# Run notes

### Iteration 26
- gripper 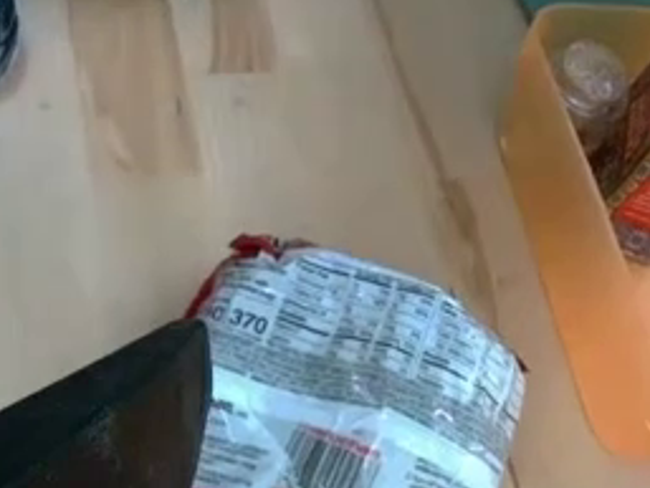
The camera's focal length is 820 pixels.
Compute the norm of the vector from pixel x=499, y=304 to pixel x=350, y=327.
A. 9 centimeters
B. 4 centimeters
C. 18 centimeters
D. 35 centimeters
A. 9 centimeters

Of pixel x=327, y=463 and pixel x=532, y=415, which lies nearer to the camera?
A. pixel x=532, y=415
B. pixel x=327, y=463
B. pixel x=327, y=463

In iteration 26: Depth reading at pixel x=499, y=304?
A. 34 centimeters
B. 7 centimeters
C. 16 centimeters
A. 34 centimeters


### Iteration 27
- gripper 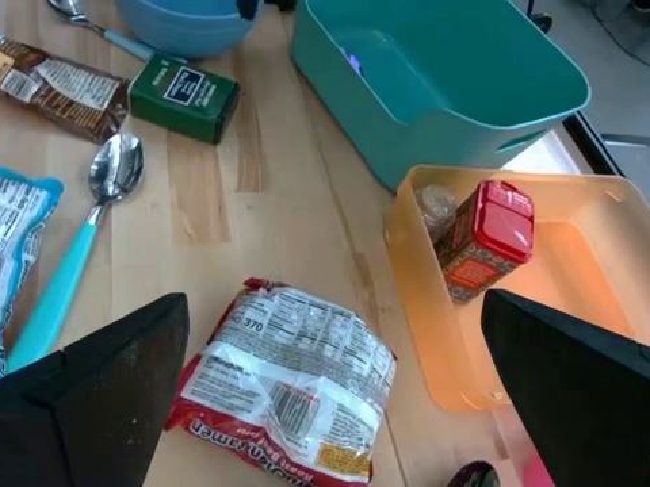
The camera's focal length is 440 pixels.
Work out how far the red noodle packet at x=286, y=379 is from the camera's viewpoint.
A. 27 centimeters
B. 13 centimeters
A. 27 centimeters


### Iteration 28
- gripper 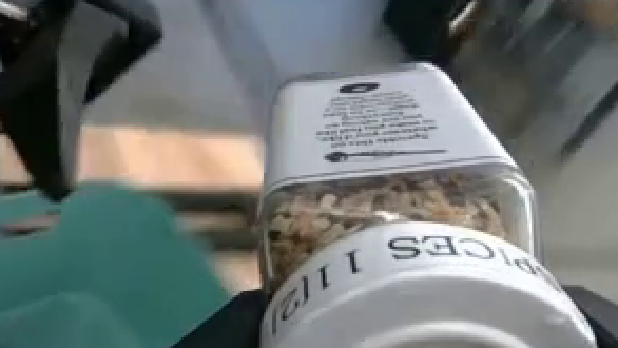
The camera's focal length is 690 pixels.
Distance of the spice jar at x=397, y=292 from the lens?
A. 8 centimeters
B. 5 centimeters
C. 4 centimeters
A. 8 centimeters

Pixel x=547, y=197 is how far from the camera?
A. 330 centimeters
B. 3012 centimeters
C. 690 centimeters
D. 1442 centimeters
A. 330 centimeters

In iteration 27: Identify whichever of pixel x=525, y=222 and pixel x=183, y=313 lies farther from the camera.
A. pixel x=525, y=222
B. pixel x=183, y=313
A. pixel x=525, y=222

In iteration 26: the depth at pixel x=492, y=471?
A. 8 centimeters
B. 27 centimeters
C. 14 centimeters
B. 27 centimeters


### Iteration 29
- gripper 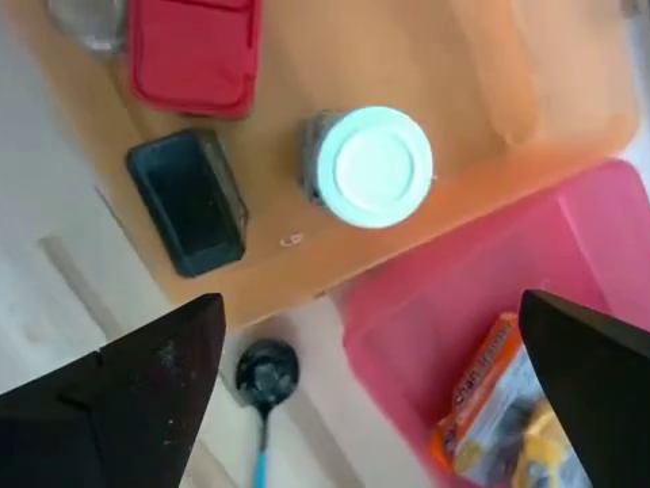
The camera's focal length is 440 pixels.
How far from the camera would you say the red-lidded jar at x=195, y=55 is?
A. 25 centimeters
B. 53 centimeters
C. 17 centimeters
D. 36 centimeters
C. 17 centimeters

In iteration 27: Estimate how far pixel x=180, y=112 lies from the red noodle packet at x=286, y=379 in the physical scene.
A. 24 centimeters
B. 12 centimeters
A. 24 centimeters

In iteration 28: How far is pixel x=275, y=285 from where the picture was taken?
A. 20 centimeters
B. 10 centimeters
B. 10 centimeters


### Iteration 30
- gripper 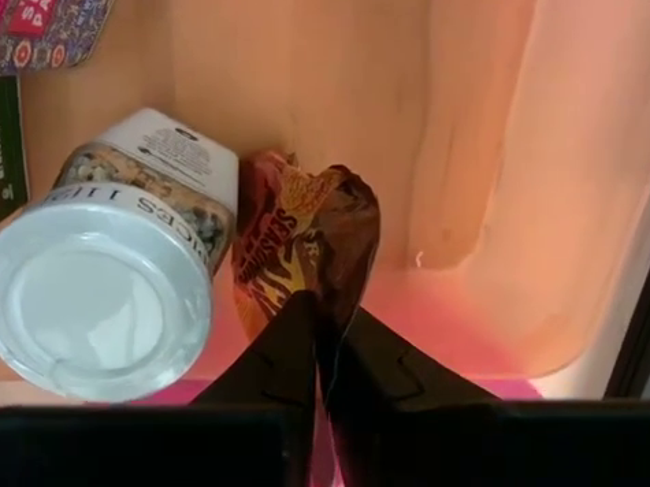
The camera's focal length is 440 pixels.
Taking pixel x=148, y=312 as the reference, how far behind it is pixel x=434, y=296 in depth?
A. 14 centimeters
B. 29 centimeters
A. 14 centimeters

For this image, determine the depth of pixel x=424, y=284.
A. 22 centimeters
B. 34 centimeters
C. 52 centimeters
A. 22 centimeters

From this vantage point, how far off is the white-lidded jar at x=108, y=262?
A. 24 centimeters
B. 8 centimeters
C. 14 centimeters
B. 8 centimeters

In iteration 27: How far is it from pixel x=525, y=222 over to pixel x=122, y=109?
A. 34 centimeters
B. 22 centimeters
A. 34 centimeters

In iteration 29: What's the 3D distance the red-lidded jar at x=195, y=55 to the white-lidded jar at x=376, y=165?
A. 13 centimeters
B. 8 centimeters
B. 8 centimeters

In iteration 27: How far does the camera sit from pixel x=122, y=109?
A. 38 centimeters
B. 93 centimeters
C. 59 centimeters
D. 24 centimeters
A. 38 centimeters

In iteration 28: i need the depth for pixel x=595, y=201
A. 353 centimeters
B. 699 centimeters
A. 353 centimeters

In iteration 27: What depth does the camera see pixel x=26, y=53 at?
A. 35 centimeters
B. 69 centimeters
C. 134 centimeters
A. 35 centimeters

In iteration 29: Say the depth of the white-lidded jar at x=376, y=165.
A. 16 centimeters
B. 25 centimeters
A. 16 centimeters

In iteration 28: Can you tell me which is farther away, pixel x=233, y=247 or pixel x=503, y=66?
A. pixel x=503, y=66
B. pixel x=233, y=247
A. pixel x=503, y=66

